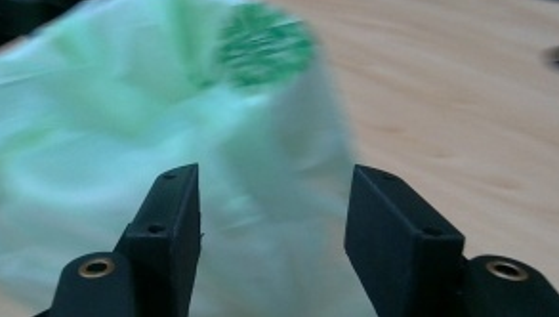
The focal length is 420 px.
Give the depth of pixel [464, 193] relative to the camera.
30.4 centimeters
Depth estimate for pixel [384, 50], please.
43.2 centimeters
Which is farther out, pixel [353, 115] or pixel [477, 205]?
Pixel [353, 115]
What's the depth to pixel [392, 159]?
33.2 centimeters
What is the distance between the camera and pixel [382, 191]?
9.1 centimeters
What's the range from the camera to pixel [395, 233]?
8.1 centimeters
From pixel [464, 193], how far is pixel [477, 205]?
1.2 centimeters
